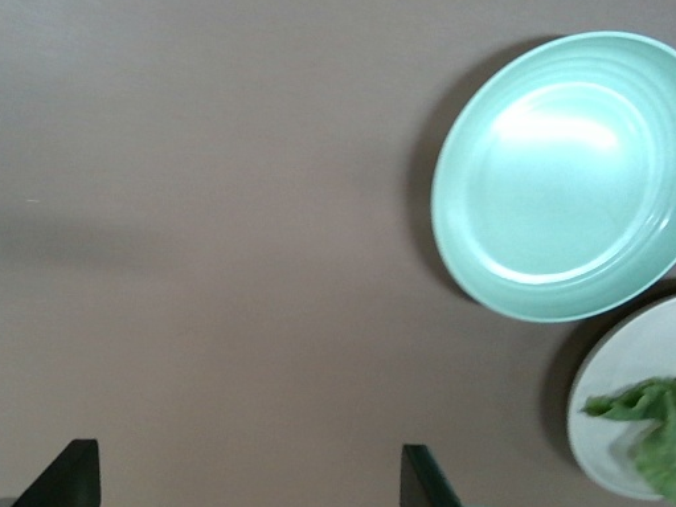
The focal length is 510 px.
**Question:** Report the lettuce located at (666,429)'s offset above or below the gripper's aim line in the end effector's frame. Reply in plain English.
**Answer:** The up/down move of the end effector in its own frame that lines it up with the lettuce located at (666,429) is 8.7cm down.

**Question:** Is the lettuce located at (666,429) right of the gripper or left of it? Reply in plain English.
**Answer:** Horizontally, the lettuce located at (666,429) is offset from the gripper to the right.

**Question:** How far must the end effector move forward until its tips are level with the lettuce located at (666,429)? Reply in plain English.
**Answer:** The forward distance from the fingertips along the gripper's axis to the lettuce located at (666,429) is 24.7cm.

